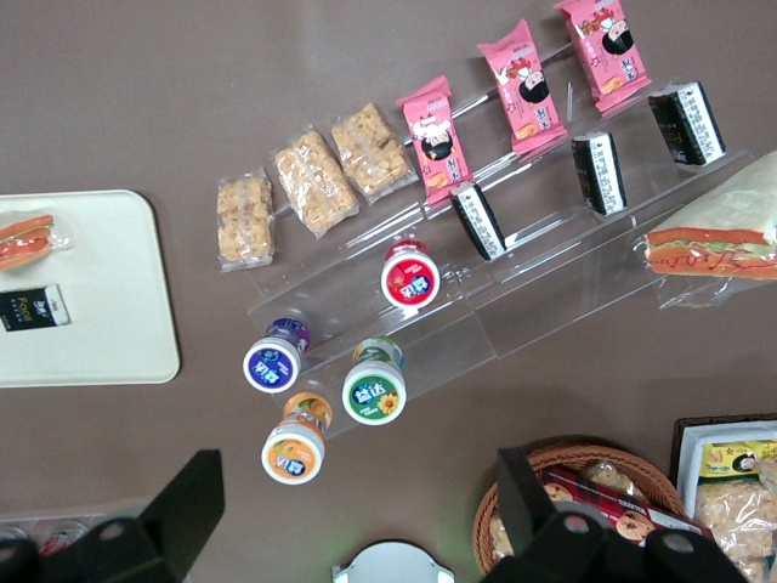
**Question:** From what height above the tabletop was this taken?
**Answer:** It's 59.4 centimeters up.

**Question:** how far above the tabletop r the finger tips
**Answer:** The tips are 45.9 centimeters up.

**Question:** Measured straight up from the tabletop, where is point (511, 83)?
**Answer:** Its height is 6.8 centimeters.

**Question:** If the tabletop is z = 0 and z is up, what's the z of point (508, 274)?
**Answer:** It's 0.0 centimeters up.

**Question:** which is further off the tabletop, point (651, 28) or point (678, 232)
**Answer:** Point (678, 232) is higher.

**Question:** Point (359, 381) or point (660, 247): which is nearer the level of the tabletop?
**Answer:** It's point (660, 247).

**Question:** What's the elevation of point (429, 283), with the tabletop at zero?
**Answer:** It's 16.8 centimeters up.

